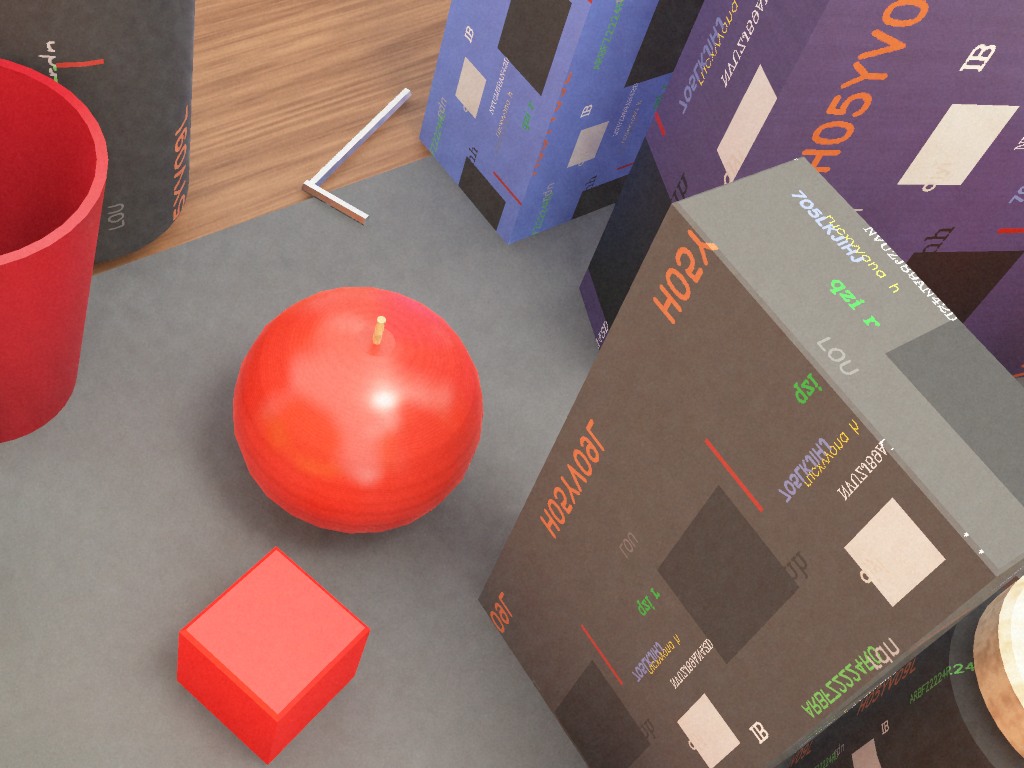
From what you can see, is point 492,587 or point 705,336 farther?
point 492,587

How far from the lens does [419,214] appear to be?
48.7cm

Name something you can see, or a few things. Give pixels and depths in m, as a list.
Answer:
- cube (270, 653): 0.327 m

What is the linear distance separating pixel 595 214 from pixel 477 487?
0.493 ft

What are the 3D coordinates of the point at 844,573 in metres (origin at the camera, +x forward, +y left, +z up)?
(0.242, -0.067, -0.038)

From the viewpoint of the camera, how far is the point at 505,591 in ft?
1.222

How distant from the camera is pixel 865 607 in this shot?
240mm

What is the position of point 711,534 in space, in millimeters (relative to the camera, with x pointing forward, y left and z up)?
(274, -45, -34)

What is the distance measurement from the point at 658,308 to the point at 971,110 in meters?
0.158

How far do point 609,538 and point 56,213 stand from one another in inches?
7.91

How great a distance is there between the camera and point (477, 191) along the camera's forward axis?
490 mm

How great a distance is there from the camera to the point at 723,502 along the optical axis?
0.266 meters

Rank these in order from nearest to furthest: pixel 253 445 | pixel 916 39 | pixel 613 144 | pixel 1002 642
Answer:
1. pixel 1002 642
2. pixel 916 39
3. pixel 253 445
4. pixel 613 144

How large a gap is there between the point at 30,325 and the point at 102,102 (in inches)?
3.11

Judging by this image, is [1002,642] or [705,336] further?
[1002,642]

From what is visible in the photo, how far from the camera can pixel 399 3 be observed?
56.3 cm

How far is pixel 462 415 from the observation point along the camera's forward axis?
361 mm

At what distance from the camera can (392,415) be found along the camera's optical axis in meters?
0.346
